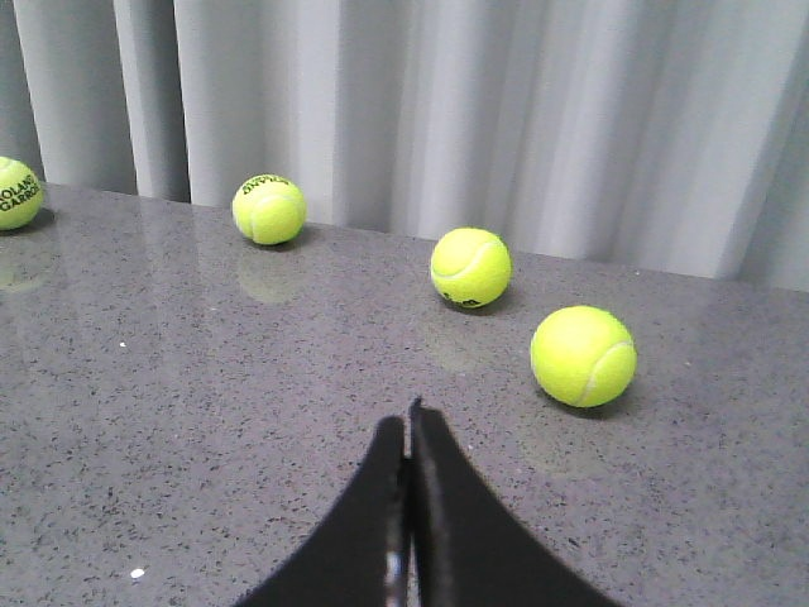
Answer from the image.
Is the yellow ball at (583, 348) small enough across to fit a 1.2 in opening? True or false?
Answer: false
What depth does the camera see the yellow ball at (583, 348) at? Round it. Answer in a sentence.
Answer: The yellow ball at (583, 348) is at a depth of 15 in.
